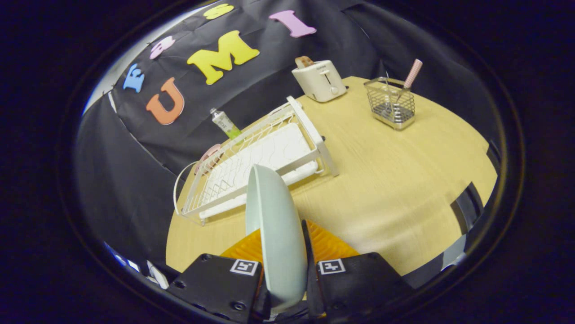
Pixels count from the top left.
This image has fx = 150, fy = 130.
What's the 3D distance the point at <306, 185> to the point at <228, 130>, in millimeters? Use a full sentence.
The distance of the point at <306, 185> from the point at <228, 130> is about 468mm.
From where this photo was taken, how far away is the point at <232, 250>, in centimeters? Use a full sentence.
From where the picture was taken, the point at <232, 250> is about 7.9cm away.
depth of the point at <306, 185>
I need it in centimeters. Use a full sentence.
The z-distance from the camera to the point at <306, 185> is 25.8cm.
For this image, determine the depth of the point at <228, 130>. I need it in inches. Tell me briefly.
The depth of the point at <228, 130> is 21.8in.
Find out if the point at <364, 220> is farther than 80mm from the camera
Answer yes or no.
Yes.
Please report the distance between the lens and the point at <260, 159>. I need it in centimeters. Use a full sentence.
The range from the camera to the point at <260, 159> is 39.9cm.
